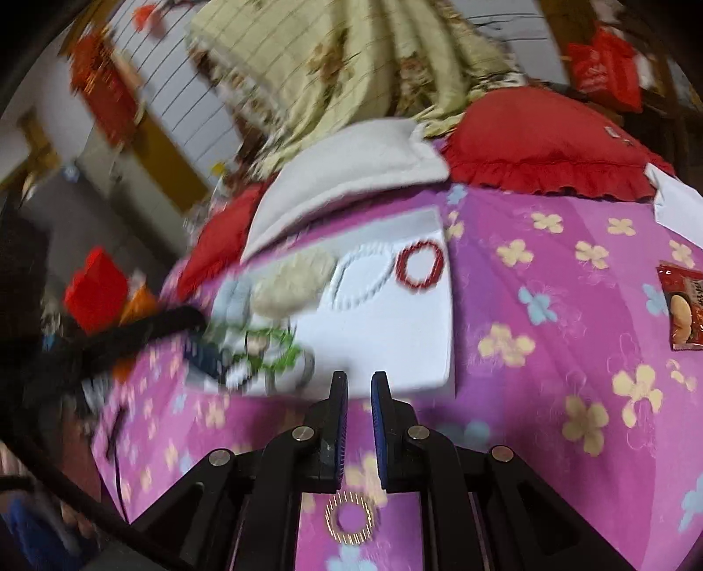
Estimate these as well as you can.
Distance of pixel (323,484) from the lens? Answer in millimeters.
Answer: ~66 mm
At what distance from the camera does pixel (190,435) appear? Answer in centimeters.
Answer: ~28.2 cm
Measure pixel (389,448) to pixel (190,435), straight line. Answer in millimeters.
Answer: ~330 mm
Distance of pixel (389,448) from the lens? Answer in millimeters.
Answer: ~75 mm
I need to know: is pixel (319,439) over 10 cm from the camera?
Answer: Nope
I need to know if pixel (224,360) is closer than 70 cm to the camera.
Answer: Yep
